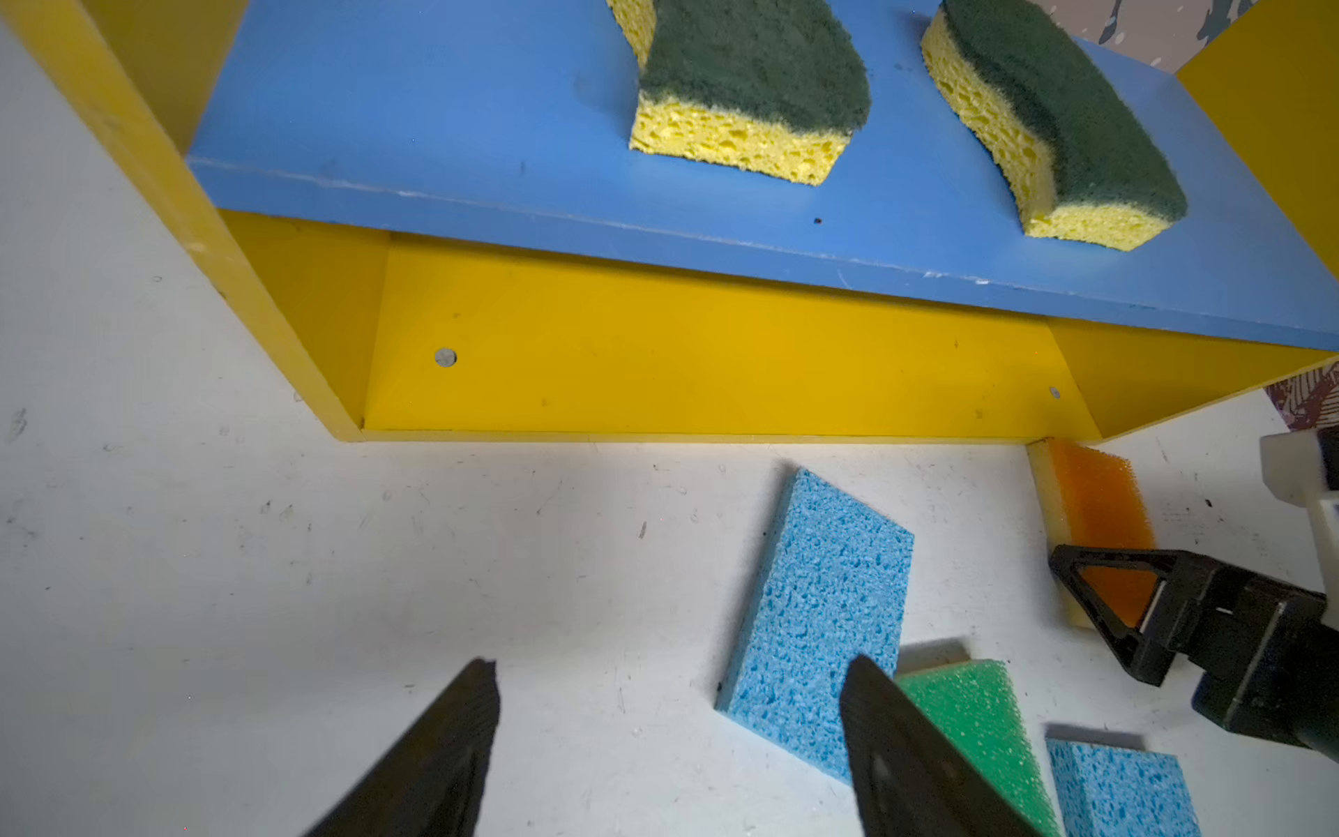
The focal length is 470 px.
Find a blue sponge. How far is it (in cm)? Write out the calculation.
Pixel: (830, 597)
Opposite edges: (786, 749), (861, 503)
Apparent span = sqrt((861 - 786)**2 + (749 - 503)**2) = 257 px
Real span ~ 11.9 cm
Distance from the camera = focal length * real span / apparent span = 470 * 11.9 / 257 = 21.8 cm
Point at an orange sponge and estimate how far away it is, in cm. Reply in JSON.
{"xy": [1090, 498], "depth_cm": 31.6}
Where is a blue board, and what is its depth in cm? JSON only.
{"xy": [434, 117], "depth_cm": 11.4}
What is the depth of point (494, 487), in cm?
22.3
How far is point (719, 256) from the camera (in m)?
0.132
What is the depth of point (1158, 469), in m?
0.380
